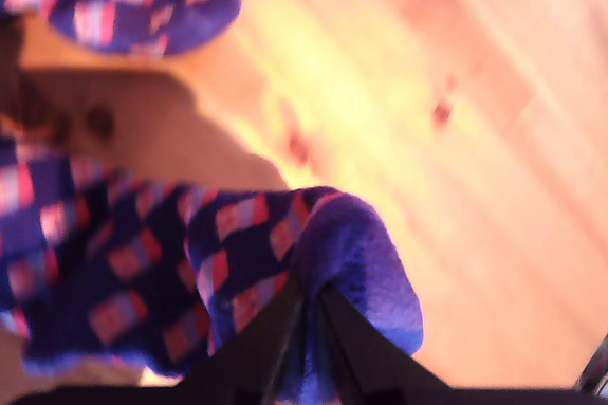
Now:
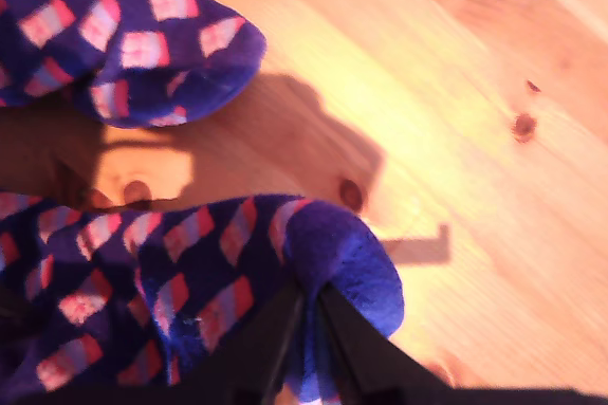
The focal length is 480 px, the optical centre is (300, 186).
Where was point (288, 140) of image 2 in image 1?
[249, 92]
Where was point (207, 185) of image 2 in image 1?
[172, 121]
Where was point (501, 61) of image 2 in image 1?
[430, 56]
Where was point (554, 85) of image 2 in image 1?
[468, 82]
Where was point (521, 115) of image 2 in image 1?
[441, 102]
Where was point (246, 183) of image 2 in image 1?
[208, 125]
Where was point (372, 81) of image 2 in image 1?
[327, 54]
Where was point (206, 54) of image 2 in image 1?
[189, 2]
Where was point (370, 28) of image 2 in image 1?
[330, 7]
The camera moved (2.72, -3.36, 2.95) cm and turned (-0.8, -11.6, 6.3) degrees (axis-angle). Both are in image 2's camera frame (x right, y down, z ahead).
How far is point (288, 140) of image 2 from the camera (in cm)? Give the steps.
Same point in image 1: (249, 92)
Lens distortion: small
Without the rotation = (249, 92) rotated by (0.8, 11.6, -6.3) degrees = (336, 86)
Parallax in y = 86 - 140 = -54 px
Pixels from centre = 86 - 186 = -100 px
Depth = (focal length × move down - pixels from centre × move ahead) / parallax = (480 × (-3.36) - (-100) × 2.95) / (-54) = (-1612.8 - (-295)) / (-54) = -1317.8 / (-54) = 24.4 cm
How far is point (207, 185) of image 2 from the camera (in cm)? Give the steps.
Same point in image 1: (172, 121)
Lens distortion: small
Without the rotation = (172, 121) rotated by (0.8, 11.6, -6.3) degrees = (265, 125)
Parallax in y = 125 - 185 = -60 px
Pixels from centre = 125 - 186 = -61 px
Depth = (focal length × move down - pixels from centre × move ahead) / parallax = (480 × (-3.36) - (-61) × 2.95) / (-60) = (-1612.8 - (-179.95)) / (-60) = -1432.85 / (-60) = 23.9 cm
